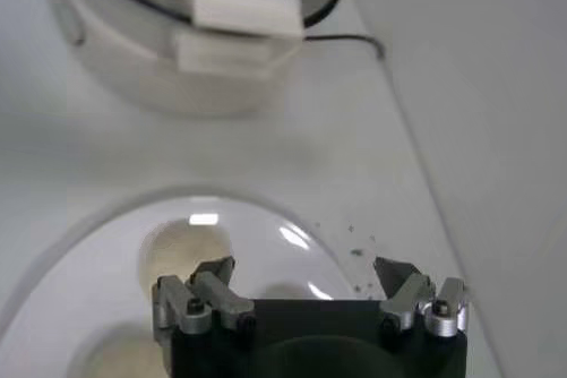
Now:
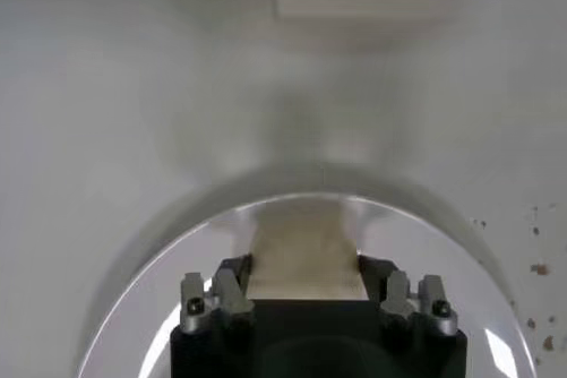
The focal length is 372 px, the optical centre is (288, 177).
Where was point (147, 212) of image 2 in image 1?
[89, 186]
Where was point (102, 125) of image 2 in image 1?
[60, 123]
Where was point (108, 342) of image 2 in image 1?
[48, 274]
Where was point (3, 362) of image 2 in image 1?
out of view
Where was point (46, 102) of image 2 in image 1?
[17, 103]
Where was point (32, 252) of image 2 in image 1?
out of view
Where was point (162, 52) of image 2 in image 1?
[112, 81]
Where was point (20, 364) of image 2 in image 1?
out of view
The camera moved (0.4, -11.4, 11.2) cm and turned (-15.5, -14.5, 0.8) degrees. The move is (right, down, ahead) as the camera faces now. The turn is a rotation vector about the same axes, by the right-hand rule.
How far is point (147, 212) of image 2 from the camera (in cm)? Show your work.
Match in image 1: (89, 186)
Lens distortion: small
Corrected for the turn = (89, 186) rotated by (15.5, 14.5, -0.8) degrees = (194, 89)
Parallax in y = 89 − 212 = -123 px
Pixels from centre = 89 − 177 = -88 px
Depth = (focal length × move down − pixels from centre × move ahead) / parallax = (372 × (-11.4) − (-88) × 11.2) / (-123) = (-4240.8 − (-985.6)) / (-123) = -3255.2 / (-123) = 26.5 cm
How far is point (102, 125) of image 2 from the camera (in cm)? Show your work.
Match in image 1: (60, 123)
Lens distortion: small
Corrected for the turn = (60, 123) rotated by (15.5, 14.5, -0.8) degrees = (162, 28)
Parallax in y = 28 − 125 = -97 px
Pixels from centre = 28 − 177 = -149 px
Depth = (focal length × move down − pixels from centre × move ahead) / parallax = (372 × (-11.4) − (-149) × 11.2) / (-97) = (-4240.8 − (-1668.8)) / (-97) = -2572 / (-97) = 26.5 cm
